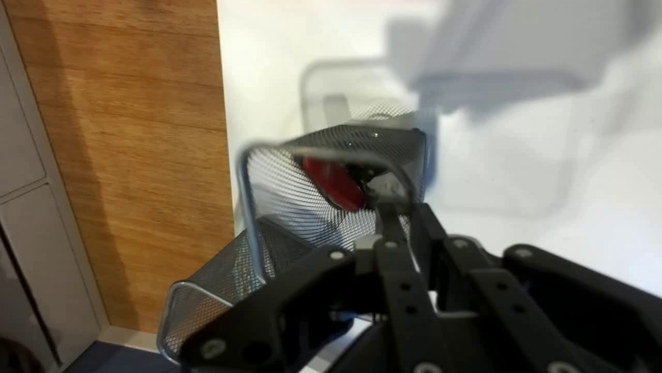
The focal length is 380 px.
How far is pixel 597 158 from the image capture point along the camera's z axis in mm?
252

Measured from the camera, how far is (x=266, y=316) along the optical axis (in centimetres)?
9.3

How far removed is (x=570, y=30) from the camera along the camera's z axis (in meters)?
0.227

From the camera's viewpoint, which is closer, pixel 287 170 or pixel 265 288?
pixel 265 288

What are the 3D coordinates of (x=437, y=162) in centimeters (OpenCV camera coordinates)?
(7.8, -1.9, 28.3)

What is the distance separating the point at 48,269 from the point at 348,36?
75.39 inches

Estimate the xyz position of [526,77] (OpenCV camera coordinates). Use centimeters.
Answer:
(12.4, -7.1, 24.4)

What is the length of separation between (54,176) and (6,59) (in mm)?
474

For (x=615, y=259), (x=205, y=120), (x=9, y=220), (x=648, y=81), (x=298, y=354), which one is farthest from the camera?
(x=9, y=220)

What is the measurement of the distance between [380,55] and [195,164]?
121.3cm

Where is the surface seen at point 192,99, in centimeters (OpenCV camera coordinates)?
(-46.2, -29.0, 124.1)

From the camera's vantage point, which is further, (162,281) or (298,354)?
(162,281)

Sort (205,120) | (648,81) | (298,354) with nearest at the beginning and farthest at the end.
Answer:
(298,354) → (648,81) → (205,120)

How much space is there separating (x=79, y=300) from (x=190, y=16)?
1.499 meters

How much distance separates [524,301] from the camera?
9.2cm

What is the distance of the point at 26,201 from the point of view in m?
1.486

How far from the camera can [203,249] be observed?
1542 millimetres

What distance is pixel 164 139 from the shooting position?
1.343m

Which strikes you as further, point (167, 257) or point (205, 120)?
point (167, 257)

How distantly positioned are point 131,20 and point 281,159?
114.5 cm

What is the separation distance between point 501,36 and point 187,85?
3.826ft

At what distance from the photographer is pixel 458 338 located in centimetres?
8.8

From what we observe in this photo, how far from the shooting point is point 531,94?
0.247m
